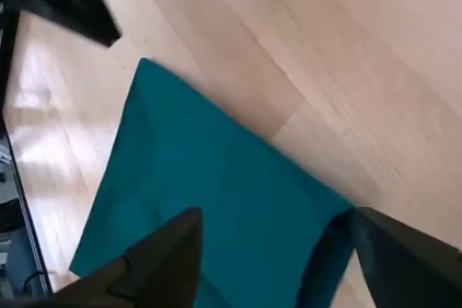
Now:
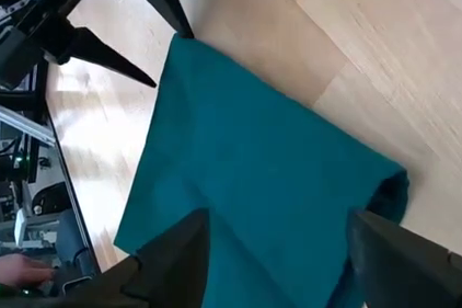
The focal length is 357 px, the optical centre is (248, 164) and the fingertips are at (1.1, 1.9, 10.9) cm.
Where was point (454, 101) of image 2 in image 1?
[397, 143]
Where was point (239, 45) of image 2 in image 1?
[203, 77]
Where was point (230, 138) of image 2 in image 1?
[192, 166]
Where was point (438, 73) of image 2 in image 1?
[384, 117]
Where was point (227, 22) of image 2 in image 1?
[192, 54]
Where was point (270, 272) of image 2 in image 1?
[228, 300]
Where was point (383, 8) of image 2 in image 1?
[336, 54]
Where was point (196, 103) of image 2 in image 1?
[160, 129]
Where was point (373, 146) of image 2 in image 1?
[327, 182]
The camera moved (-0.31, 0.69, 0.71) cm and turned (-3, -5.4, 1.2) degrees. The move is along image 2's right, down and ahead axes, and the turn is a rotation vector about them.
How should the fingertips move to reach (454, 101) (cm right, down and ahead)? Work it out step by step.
Match in image 1: (397, 143)
Lens distortion: small
Without the rotation = (397, 143) rotated by (3, 5.4, -1.2) degrees = (438, 119)
Parallax in y = 119 − 101 = 18 px
Pixels from centre = 119 − 164 = -45 px
Depth = (focal length × move down − pixels from centre × move ahead) ÷ parallax = (357 × 0.69 − (-45) × 0.71) ÷ 18 = (246.33 − (-31.95)) ÷ 18 = 278.28 ÷ 18 = 15.5 cm
Right of the camera = (x − centre x) × depth ÷ focal length = (454 − 248) × 15.5 ÷ 357 = 8.9 cm
Down from the camera = (y − centre y) × depth ÷ focal length = (101 − 164) × 15.5 ÷ 357 = -2.7 cm
From the fingertips = (right, down, depth) − fingertips = (8.9, -2.7, 15.5) − (1.1, 1.9, 10.9) = (7.8, -4.6, 4.6) cm
Between the fingers? no
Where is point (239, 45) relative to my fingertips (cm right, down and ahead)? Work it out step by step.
Match in image 1: (203, 77)
Lens distortion: small
Without the rotation = (203, 77) rotated by (3, 5.4, -1.2) degrees = (234, 58)
Parallax in y = 58 − 45 = 13 px
Pixels from centre = 58 − 164 = -106 px
Depth = (focal length × move down − pixels from centre × move ahead) ÷ parallax = (357 × 0.69 − (-106) × 0.71) ÷ 13 = (246.33 − (-75.26)) ÷ 13 = 321.59 ÷ 13 = 24.7 cm
Right of the camera = (x − centre x) × depth ÷ focal length = (239 − 248) × 24.7 ÷ 357 = -0.6 cm
Down from the camera = (y − centre y) × depth ÷ focal length = (45 − 164) × 24.7 ÷ 357 = -8.2 cm
From the fingertips = (right, down, depth) − fingertips = (-0.6, -8.2, 24.7) − (1.1, 1.9, 10.9) = (-1.7, -10.1, 13.8) cm
Between the fingers? no
